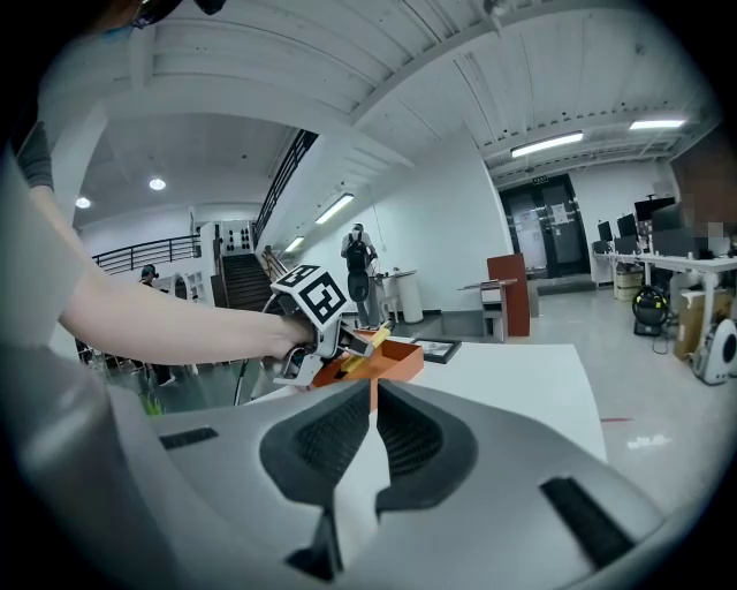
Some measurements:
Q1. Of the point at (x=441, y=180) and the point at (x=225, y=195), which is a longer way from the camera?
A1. The point at (x=225, y=195).

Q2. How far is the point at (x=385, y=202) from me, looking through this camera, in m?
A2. 2.99 m.

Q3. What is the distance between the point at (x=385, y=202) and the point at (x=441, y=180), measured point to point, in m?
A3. 1.10 m.

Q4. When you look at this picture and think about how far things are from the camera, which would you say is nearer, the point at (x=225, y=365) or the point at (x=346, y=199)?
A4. The point at (x=225, y=365).

